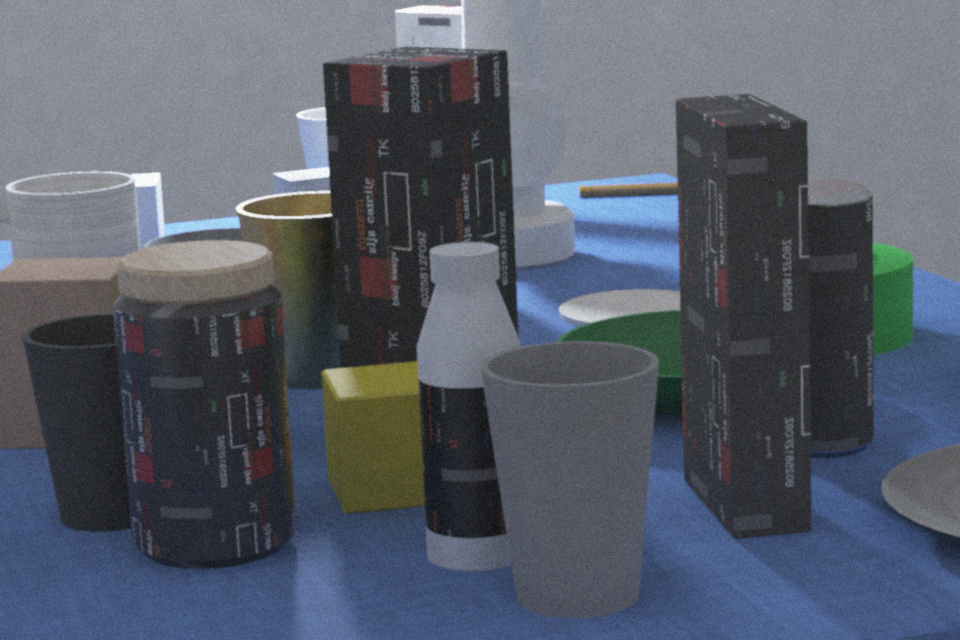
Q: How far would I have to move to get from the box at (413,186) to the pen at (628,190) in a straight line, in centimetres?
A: 71.0cm.
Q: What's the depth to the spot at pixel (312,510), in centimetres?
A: 112.9cm.
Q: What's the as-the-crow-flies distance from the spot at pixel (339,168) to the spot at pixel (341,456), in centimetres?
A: 18.3cm.
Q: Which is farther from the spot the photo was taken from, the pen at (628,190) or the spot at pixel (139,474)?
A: The pen at (628,190).
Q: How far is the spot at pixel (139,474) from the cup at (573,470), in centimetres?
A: 21.4cm.
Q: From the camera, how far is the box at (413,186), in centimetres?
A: 120.0cm.
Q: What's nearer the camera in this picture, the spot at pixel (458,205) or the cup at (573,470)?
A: The cup at (573,470).
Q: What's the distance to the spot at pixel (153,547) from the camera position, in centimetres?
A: 105.2cm.
